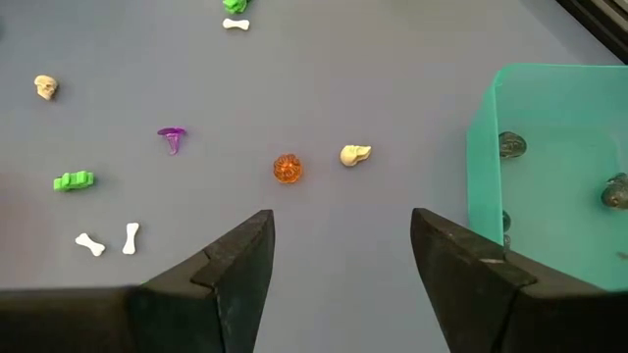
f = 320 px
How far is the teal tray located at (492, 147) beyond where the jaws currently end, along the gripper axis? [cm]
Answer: Still 9.4cm.
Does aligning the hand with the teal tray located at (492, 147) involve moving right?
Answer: Yes
